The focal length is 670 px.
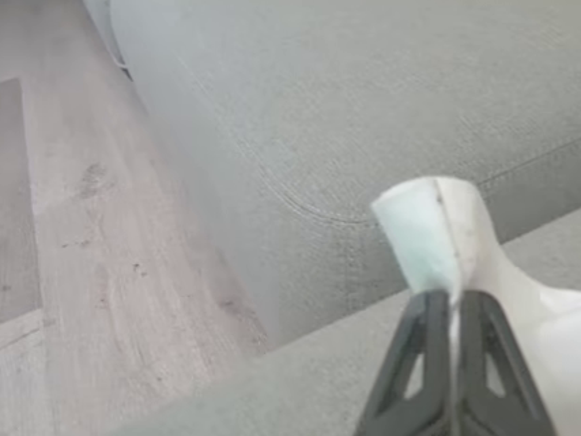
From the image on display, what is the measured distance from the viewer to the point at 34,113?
1.792 metres

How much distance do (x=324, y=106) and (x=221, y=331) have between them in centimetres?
44.0

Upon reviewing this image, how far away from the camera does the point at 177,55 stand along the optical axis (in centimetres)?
83.5

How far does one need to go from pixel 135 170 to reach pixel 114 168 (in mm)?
54

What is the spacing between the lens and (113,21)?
1.274m

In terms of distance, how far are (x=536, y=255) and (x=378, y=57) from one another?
32.5 cm

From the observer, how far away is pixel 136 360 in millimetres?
908

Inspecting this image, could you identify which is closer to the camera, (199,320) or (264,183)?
(264,183)

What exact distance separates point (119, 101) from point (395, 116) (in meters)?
1.319

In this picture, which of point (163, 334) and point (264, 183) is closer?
point (264, 183)

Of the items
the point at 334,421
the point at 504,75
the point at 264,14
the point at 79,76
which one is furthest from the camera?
the point at 79,76

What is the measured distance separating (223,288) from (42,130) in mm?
885

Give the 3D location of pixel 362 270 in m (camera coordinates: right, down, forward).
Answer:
(0.048, 0.035, 0.450)

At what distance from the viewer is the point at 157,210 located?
4.044ft

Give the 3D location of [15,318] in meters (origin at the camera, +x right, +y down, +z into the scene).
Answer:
(-0.388, 0.148, 1.064)

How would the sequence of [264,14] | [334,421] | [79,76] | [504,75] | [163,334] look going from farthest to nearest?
1. [79,76]
2. [163,334]
3. [264,14]
4. [504,75]
5. [334,421]

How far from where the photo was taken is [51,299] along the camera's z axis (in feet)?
3.550

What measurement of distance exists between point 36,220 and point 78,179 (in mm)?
139

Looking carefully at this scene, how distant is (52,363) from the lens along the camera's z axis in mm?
952

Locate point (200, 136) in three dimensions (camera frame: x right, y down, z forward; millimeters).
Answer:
(-86, -80, 716)

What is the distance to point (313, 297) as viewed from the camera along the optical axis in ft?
1.561

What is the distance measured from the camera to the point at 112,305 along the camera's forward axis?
1.027 m
